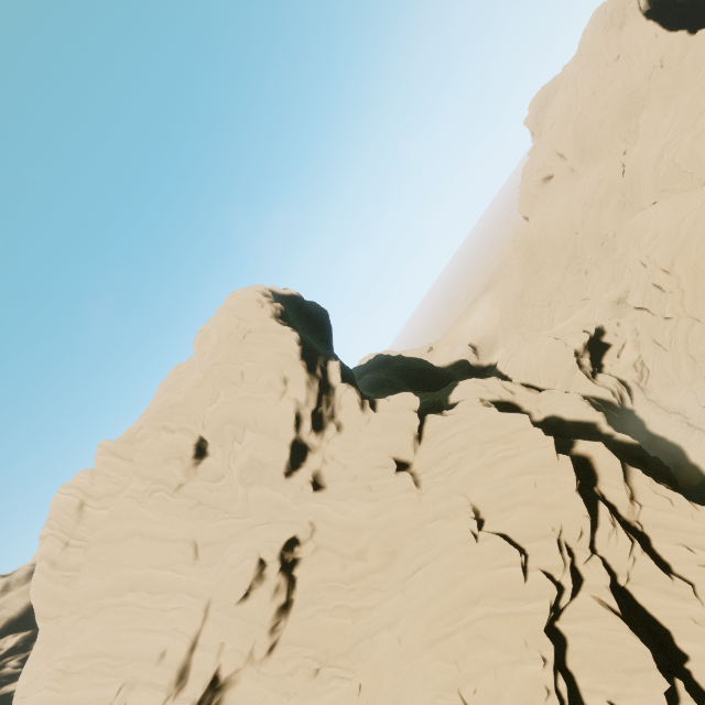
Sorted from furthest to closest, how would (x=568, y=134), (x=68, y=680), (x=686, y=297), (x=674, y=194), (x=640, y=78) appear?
(x=568, y=134) → (x=640, y=78) → (x=674, y=194) → (x=686, y=297) → (x=68, y=680)

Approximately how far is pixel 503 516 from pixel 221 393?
21.9m

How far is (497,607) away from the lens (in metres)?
16.9

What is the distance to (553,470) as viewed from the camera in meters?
20.0

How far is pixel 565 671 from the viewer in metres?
15.5

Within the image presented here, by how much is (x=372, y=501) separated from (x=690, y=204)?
38.8 meters

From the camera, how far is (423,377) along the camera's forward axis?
190 ft

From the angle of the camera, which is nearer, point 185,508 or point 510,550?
point 510,550

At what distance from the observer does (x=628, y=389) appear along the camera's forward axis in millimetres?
42031

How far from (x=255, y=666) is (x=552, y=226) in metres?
75.6

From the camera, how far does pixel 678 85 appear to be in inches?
2004

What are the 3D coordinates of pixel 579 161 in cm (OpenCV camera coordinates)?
(4199, -3528, 6506)

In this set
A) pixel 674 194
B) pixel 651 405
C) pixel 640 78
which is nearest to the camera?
pixel 651 405

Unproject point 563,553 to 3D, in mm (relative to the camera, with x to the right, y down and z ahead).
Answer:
(10566, 10070, 17656)

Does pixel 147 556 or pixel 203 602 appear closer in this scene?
pixel 203 602

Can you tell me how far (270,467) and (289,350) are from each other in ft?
29.0

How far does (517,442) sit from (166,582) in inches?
1036

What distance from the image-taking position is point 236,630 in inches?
902

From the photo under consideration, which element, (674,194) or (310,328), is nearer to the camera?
(310,328)

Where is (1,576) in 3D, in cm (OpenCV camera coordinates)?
(-7602, 4857, 7638)

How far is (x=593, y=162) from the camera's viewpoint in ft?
208

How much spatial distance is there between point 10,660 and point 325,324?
8474cm

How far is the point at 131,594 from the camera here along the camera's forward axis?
82.9 feet
